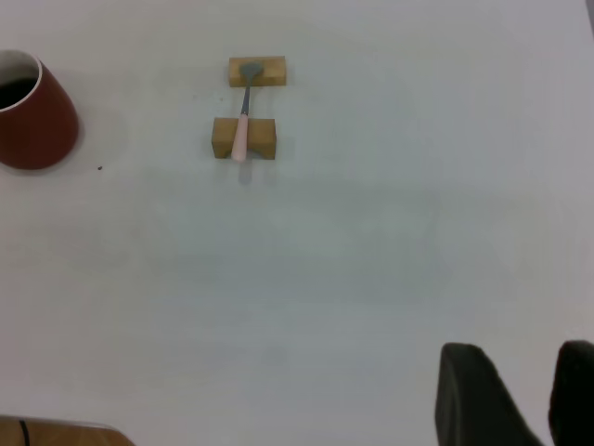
What distance is the spot at pixel column 130, row 306 from the camera at?
(A) 491 millimetres (B) 705 millimetres
A
What distance is the spot at pixel column 369, row 111 from the camera at?
(A) 275 millimetres (B) 597 millimetres
B
What distance is the spot at pixel column 103, row 220 from the camera at?
(A) 1142 millimetres (B) 531 millimetres
B
What distance is the spot at pixel column 83, row 395 from the camera at?
(A) 211 millimetres (B) 310 millimetres (C) 144 millimetres (D) 454 millimetres
D
What distance is the spot at pixel column 422, row 271 from the camera at?
(A) 508 millimetres (B) 300 millimetres
A
What distance is the spot at pixel column 417, row 296 from the camera at?
(A) 270 millimetres (B) 497 millimetres (C) 915 millimetres
B
Taking 1200 millimetres as the threshold, is the spot at pixel column 121, row 260 beyond it from the camera?
(A) Yes (B) No
B
Not the pixel distance, the real one: how far is the spot at pixel column 369, row 111 from the spot at pixel column 417, row 296?
(A) 337 millimetres (B) 211 millimetres
B
